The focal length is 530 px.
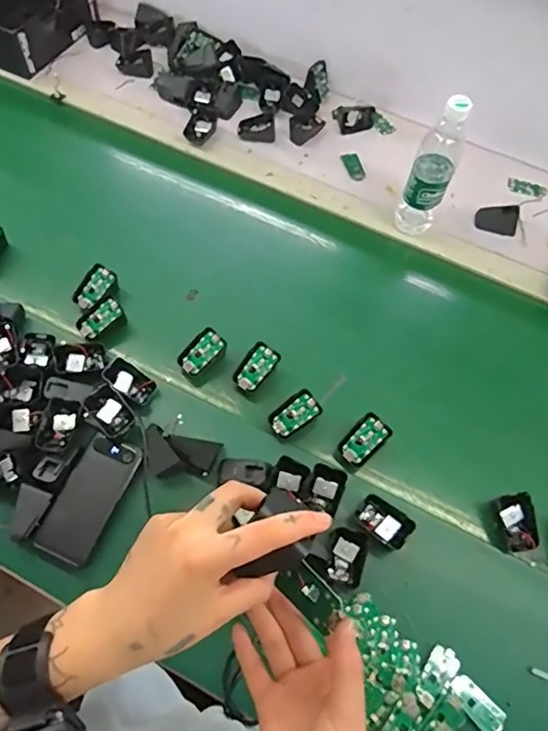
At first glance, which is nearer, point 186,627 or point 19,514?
point 186,627

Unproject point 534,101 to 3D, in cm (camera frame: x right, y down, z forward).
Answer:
(47.5, -48.1, 98.2)

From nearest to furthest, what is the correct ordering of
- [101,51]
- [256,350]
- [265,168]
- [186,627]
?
[186,627]
[256,350]
[265,168]
[101,51]

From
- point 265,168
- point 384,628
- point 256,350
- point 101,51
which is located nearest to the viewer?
point 384,628

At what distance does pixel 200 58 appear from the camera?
1.04m

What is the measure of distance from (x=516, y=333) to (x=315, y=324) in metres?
0.36

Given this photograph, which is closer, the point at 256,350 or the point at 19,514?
the point at 19,514

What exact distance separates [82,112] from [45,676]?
0.99 m

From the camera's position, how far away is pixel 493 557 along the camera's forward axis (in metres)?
0.67

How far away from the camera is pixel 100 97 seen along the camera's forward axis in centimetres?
102.0

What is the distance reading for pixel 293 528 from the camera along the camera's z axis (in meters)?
0.33

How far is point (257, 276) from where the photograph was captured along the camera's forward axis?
100.0cm

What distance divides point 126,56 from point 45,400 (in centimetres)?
75.6

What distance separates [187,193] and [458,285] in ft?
1.64

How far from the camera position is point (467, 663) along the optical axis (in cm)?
61.9

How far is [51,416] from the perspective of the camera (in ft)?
2.25

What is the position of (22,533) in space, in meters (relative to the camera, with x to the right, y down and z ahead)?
(-0.298, 0.199, 0.629)

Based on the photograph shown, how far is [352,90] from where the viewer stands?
104.9 centimetres

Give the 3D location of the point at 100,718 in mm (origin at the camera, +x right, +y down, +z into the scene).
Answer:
(-119, 242, 365)

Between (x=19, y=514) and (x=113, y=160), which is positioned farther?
(x=113, y=160)

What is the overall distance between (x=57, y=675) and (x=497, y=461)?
2.687ft

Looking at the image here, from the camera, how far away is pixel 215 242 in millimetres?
955

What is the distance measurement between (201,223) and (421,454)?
0.59m
